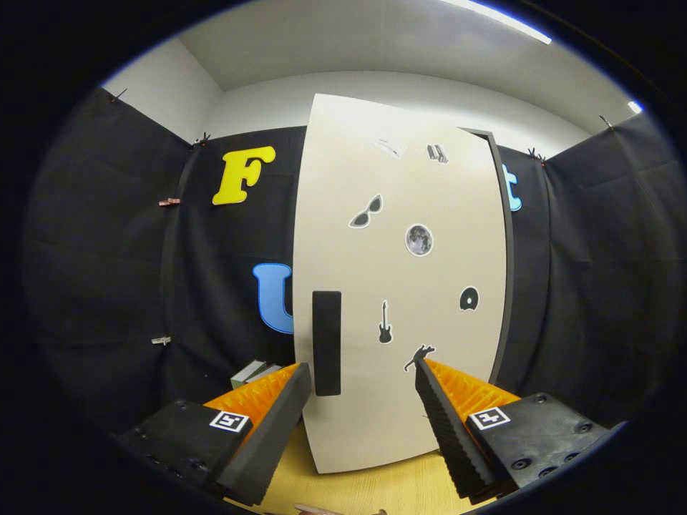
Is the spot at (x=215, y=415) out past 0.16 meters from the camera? No.
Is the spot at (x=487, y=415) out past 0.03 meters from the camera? Yes.
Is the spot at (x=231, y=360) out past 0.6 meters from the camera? Yes.
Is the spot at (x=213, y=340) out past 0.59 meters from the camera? Yes.
